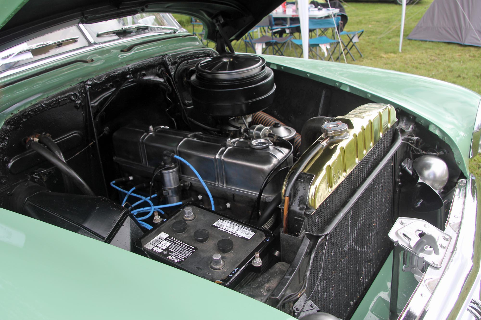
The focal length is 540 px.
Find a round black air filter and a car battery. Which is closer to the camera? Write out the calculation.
Round black air filter: pixel (232, 85), depth ≈ 147.8 cm
Car battery: pixel (208, 246), depth ≈ 119.8 cm
Depths: 119.8 < 147.8
Closer: car battery
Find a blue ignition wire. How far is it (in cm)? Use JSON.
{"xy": [199, 179], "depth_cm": 145.4}
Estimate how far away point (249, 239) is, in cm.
121.0
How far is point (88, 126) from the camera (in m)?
1.562
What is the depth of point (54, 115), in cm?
144.9
